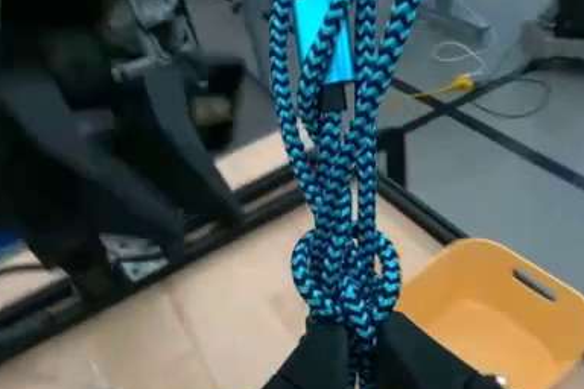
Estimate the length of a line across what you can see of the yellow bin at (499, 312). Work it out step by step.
True size ≈ 14.4 cm
Edge pixels: (431, 265), (574, 363)
Size in pixels = √((574 − 431)² + (363 − 265)²) = 173 px
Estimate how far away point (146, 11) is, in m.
1.932
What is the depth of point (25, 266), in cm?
66.9
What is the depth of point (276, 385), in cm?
7.0
